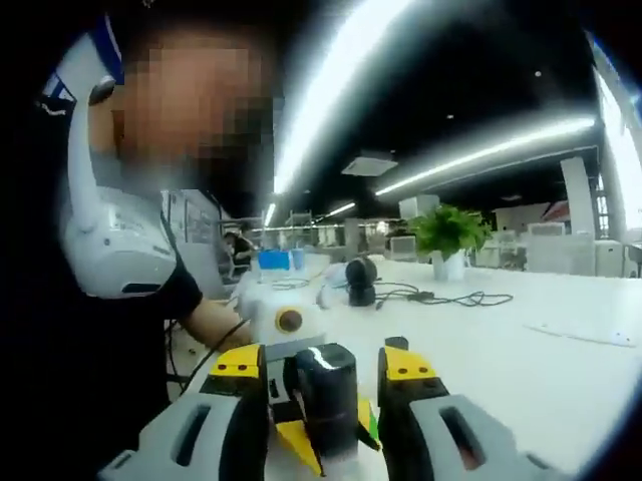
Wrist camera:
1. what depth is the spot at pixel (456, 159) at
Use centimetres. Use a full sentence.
In camera coordinates, the spot at pixel (456, 159) has a depth of 324.8 centimetres.
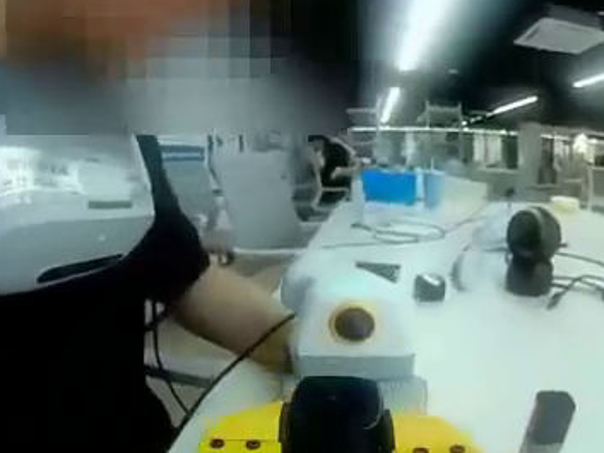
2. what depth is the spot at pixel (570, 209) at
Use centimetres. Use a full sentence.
In camera coordinates, the spot at pixel (570, 209) has a depth of 122.5 centimetres.
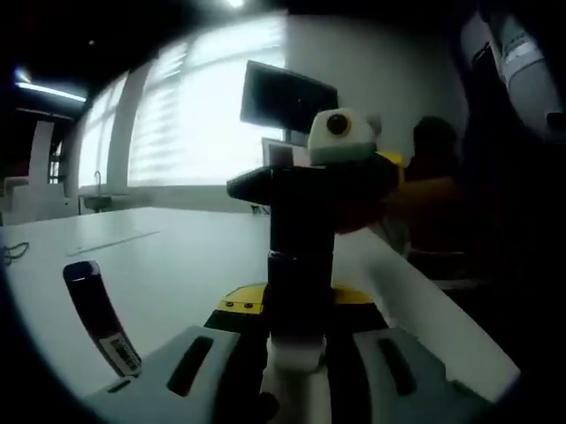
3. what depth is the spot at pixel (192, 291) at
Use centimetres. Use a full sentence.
In camera coordinates, the spot at pixel (192, 291) has a depth of 18.1 centimetres.
